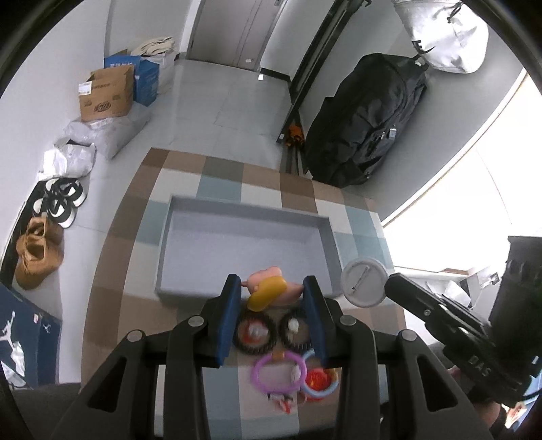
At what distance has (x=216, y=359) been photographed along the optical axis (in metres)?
0.06

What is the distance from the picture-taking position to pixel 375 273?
140 mm

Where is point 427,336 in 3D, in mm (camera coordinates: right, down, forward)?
(879, 593, 804)

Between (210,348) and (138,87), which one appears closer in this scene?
(210,348)

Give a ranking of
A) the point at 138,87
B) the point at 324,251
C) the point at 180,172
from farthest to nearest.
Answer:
1. the point at 138,87
2. the point at 180,172
3. the point at 324,251

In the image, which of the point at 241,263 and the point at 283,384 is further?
the point at 241,263

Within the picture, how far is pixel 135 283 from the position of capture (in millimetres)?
183

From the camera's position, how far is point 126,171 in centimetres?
71.1

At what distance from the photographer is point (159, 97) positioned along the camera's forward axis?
1051mm

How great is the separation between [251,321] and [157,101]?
1430 millimetres

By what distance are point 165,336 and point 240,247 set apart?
18.1 centimetres

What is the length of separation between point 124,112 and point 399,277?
112.3cm

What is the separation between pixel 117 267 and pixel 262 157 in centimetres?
95.3

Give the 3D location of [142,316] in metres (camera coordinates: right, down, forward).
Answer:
(-0.129, 0.087, 0.169)

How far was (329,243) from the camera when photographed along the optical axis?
0.23 metres

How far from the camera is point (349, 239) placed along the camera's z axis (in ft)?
1.06

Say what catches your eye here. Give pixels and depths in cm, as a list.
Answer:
- black backpack (366, 125): 41.1 cm

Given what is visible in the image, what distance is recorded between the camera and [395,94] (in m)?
0.32
